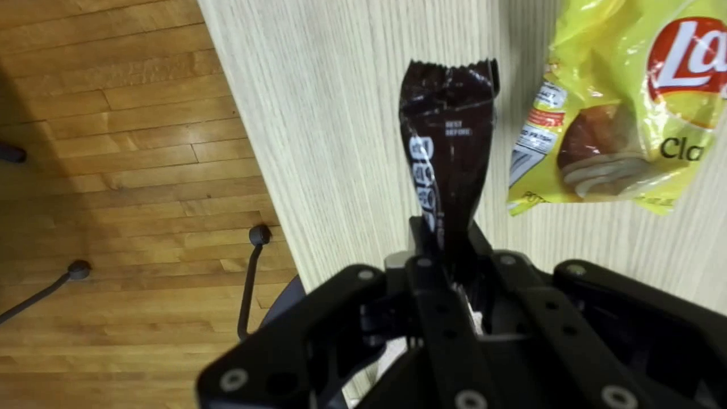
Q: Work out whether the wrapper near <451, 142> or the spot at <16, 157> is the more distant one.
A: the spot at <16, 157>
Q: Find the distance between the wrapper near <451, 142> and the spot at <5, 200>.
A: roughly 1.779 m
Q: Is the spot at <255, 383> less than 0.05 m away from where the picture was taken?
A: no
Q: Find the depth of the spot at <110, 33>.
A: roughly 1.064 m
Q: How far does the camera sit from the spot at <167, 133>?
A: roughly 1.193 m
Q: Depth of the spot at <29, 310> from the viewer?
A: roughly 1.703 m
Q: What's farther from the viewpoint: the spot at <5, 200> or the spot at <463, 336>?
A: the spot at <5, 200>
Q: Let me check the distance from the spot at <463, 336> to the spot at <167, 133>.
A: roughly 1.273 m
